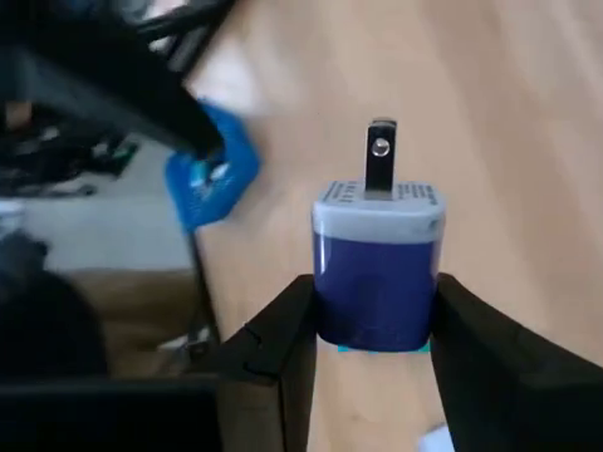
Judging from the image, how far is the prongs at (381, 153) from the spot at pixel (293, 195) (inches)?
approx 15.5 inches
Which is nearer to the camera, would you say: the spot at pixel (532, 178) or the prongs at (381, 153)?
That's the prongs at (381, 153).
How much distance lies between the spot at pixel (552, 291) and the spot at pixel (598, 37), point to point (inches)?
Close to 6.8 inches.
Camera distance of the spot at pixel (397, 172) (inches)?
Maybe 14.5 inches.
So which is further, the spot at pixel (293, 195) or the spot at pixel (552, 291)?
the spot at pixel (293, 195)
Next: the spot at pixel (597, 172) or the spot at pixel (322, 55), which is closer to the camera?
The spot at pixel (597, 172).
